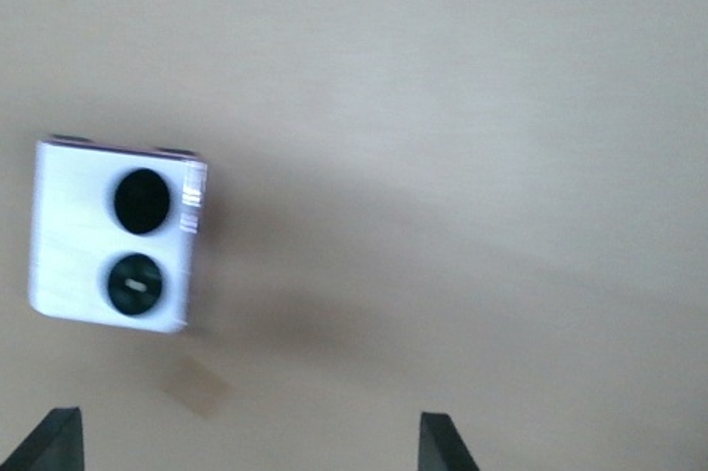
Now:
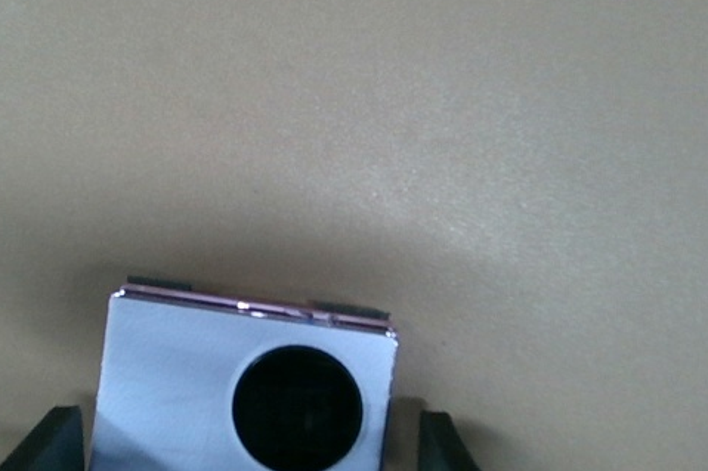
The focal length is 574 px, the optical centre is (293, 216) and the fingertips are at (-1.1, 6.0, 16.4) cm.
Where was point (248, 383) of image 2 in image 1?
[112, 189]
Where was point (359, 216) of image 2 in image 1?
[184, 99]
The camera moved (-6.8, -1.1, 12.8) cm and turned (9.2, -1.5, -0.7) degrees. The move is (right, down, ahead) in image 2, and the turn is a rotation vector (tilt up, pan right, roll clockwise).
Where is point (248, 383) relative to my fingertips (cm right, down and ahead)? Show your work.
In image 1: (112, 189)
Lens distortion: small
With the camera's turn undone = (112, 189) rotated by (-9.2, 1.5, 0.7) degrees = (127, 279)
Parallax in x = 127 - 248 = -121 px
Pixels from centre = 127 - 293 = -166 px
Depth = (focal length * move right - pixels from centre * move ahead) / parallax = (574 * (-6.8) - (-166) * 12.8) / (-121) = (-3903.2 - (-2124.8)) / (-121) = -1778.4 / (-121) = 14.7 cm
Right of the camera = (x - centre x) * depth / focal length = (248 - 293) * 14.7 / 574 = -1.2 cm
Down from the camera = (y - centre y) * depth / focal length = (383 - 216) * 14.7 / 574 = 4.3 cm
Offset = (right, down, depth) - fingertips = (-1.2, 4.3, 14.7) - (-1.1, 6.0, 16.4) = (-0.1, -1.7, -1.7) cm
Would the fingertips close on that exact spot? no
